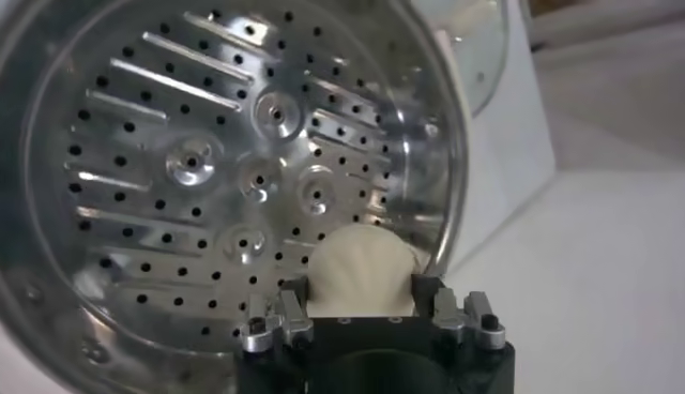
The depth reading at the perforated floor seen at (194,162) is 25cm.
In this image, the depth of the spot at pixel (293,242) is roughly 29cm.
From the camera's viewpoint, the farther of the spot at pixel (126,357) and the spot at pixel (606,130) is the spot at pixel (606,130).
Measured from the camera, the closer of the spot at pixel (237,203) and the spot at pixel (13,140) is the spot at pixel (13,140).
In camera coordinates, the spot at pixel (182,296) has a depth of 26cm.
